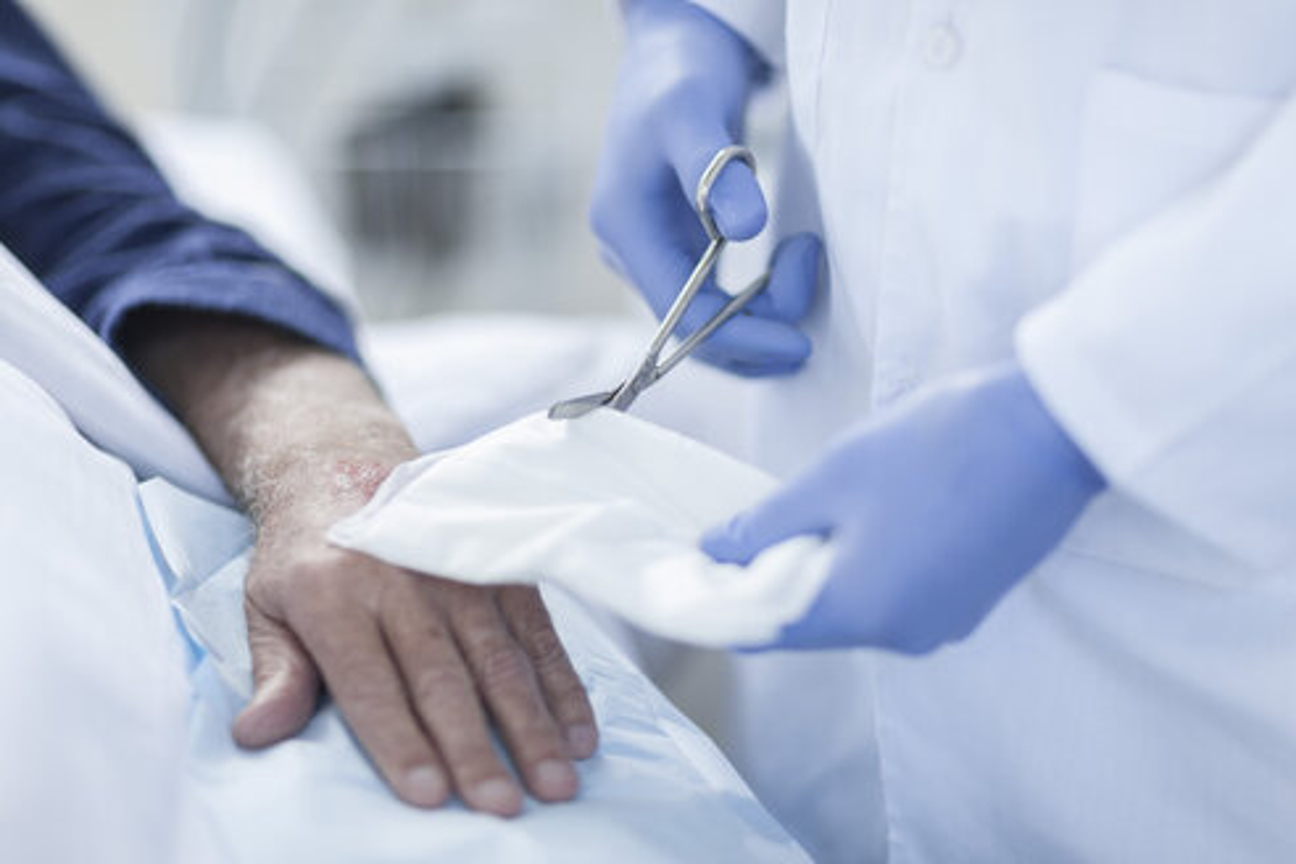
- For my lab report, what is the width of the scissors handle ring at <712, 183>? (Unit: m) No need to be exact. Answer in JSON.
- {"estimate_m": 0.02}
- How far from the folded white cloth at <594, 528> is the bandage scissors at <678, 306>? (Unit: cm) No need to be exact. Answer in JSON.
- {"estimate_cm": 13}
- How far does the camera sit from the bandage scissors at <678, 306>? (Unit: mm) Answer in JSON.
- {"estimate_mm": 717}
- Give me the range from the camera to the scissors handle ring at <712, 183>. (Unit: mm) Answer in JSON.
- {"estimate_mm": 749}
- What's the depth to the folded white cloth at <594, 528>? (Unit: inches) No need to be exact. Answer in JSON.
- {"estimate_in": 24}
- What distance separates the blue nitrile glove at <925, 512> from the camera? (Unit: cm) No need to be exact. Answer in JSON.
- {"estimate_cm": 61}
